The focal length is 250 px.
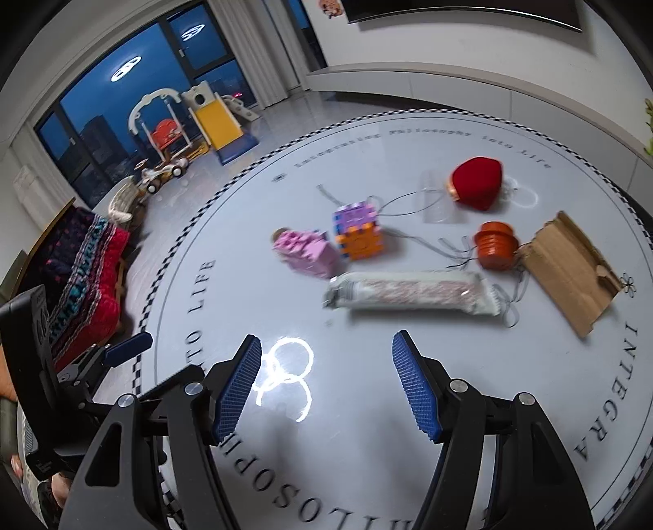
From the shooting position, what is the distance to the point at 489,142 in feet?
1.022

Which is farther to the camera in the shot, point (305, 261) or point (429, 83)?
point (429, 83)

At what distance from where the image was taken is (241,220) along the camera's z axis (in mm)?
357

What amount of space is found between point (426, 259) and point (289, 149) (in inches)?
15.14

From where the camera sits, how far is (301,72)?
8.756 feet

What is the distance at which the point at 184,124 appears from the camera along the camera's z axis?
2.196m

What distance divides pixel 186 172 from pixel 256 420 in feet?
8.814

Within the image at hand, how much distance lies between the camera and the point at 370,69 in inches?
49.44

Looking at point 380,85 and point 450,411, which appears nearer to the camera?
point 450,411

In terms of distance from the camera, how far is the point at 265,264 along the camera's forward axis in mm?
282

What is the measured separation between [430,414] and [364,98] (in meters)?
2.540

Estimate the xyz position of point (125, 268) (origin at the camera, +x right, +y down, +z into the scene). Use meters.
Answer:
(-1.434, -0.047, 1.360)

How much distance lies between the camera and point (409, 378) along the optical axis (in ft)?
0.302

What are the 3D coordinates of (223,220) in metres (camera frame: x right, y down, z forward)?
(-0.169, -0.089, 0.376)

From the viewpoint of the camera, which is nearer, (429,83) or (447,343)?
(447,343)

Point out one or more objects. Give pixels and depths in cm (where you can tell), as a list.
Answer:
- cardboard (571, 271)
- red box (476, 183): 22.0 cm
- orange cap (496, 244): 16.9 cm
- wrapper (412, 294): 17.3 cm

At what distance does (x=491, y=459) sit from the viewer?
0.108 metres

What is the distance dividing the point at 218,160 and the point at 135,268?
1.172 m
